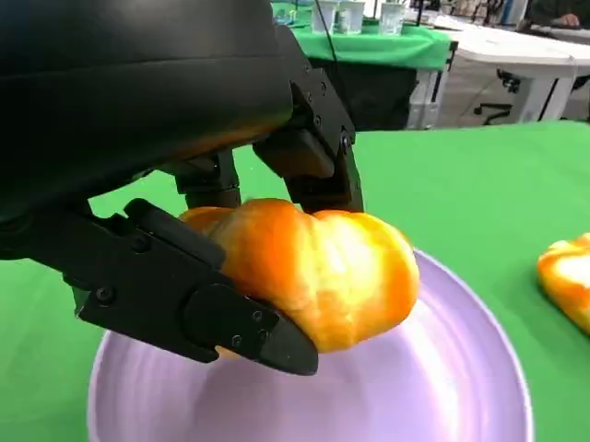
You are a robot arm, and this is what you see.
Of the spot at column 73, row 425 and the spot at column 463, row 246, the one with the larger depth is the spot at column 463, row 246.
The spot at column 83, row 412 lies at a distance from the spot at column 447, row 358 of about 7 in.
Out of the spot at column 572, row 285 and the spot at column 413, row 98, closest to the camera is the spot at column 572, row 285.
The spot at column 83, row 412 sits 7 in from the camera.
The spot at column 447, row 358 lies at roughly 8 in from the camera.
